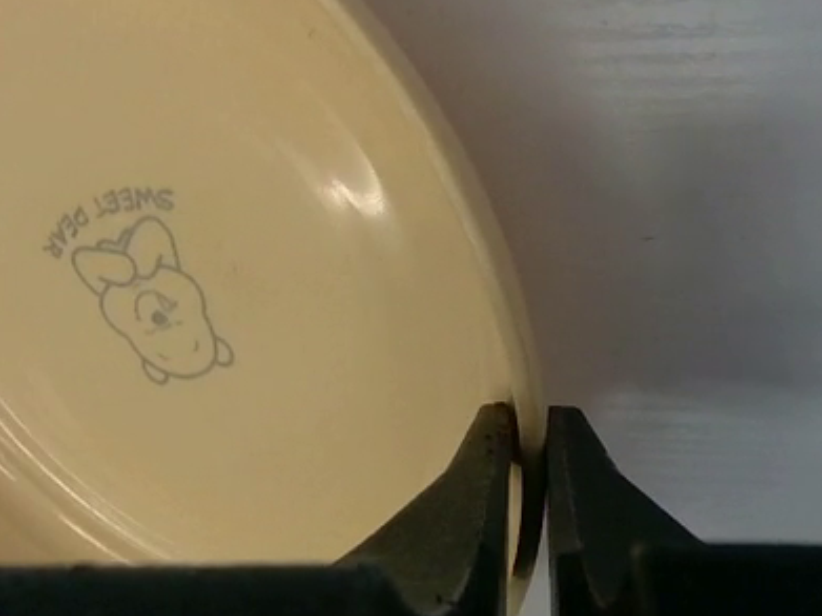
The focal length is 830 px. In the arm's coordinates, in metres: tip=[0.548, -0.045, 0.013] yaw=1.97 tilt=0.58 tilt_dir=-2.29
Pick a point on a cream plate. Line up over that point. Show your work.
Cream plate: pixel (186, 310)
Where the gripper would land: (552, 382)
Error right in the image ≈ -0.080 m
Error up in the image ≈ 0.010 m
Image right, in the arm's axes = (cos(yaw), sin(yaw)) = (cos(1.97), sin(1.97)) = (-0.389, 0.921)
Image up, in the arm's axes = (-sin(yaw), cos(yaw)) = (-0.921, -0.389)
Move = error right × image right + error up × image up = -0.080 × (-0.389, 0.921) + 0.010 × (-0.921, -0.389) = (0.022, -0.078) m
New position = tip + move = (0.548, -0.045) + (0.022, -0.078) = (0.570, -0.123) m
Length of the move = √(0.022² + (-0.078)²) = 0.081 m
Lined up already (within 0.02 m)? 0.081 ≥ 0.02, so no
